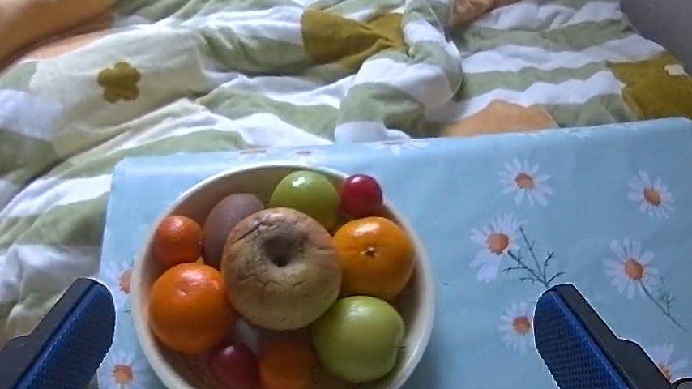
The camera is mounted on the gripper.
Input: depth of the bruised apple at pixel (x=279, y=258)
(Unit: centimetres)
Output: 27.6
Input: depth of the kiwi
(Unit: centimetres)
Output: 33.3
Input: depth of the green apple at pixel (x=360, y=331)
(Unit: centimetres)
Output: 27.0
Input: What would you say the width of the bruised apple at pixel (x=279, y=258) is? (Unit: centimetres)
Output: 6.6
